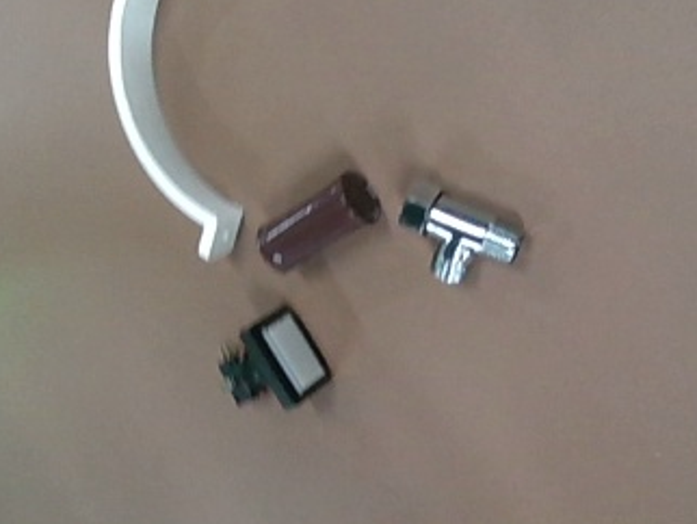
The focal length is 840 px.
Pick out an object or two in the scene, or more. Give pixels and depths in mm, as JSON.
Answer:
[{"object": "chrome fitting", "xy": [464, 230], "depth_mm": 395}, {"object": "white curved clip", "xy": [133, 59], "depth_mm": 463}, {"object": "brown cylinder", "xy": [317, 221], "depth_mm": 424}]

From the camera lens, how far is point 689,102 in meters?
0.350

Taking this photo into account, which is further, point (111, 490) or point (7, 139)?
point (111, 490)

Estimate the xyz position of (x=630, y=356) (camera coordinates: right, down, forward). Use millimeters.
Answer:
(137, 46, 393)

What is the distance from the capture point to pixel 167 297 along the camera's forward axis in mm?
518

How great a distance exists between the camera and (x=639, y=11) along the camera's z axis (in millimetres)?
350

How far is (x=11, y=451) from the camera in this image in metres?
0.630

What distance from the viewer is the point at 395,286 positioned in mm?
443

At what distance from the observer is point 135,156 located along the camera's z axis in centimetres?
49.7

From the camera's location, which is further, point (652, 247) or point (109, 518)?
point (109, 518)

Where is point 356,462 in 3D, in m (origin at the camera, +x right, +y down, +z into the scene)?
(0.005, 0.118, 0.489)

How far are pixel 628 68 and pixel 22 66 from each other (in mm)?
345

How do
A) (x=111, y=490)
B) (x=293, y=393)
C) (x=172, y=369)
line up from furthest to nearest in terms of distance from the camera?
(x=111, y=490)
(x=172, y=369)
(x=293, y=393)

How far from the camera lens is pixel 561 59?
37.0 cm

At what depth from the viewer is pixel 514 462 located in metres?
0.439

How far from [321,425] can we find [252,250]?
4.32 inches

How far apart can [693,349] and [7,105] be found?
1.358 ft

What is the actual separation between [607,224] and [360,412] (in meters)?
0.181
